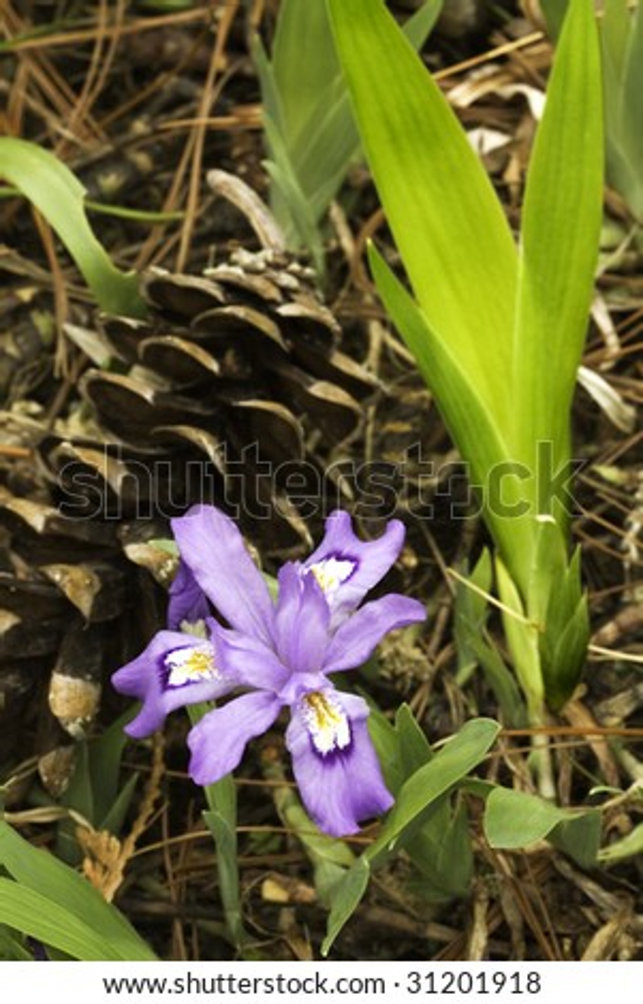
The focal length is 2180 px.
Judging by the image, how wide do you think the pine cone near <218, 398> is, in centimeters?
Answer: 5.2 centimeters
open gripper how much for the purple iris flower near <276, 661>, in centimeters?
Answer: 5.5 centimeters
How long is the veined leaf near <464, 419> in actual size, in centimeters?
Answer: 6.3 centimeters
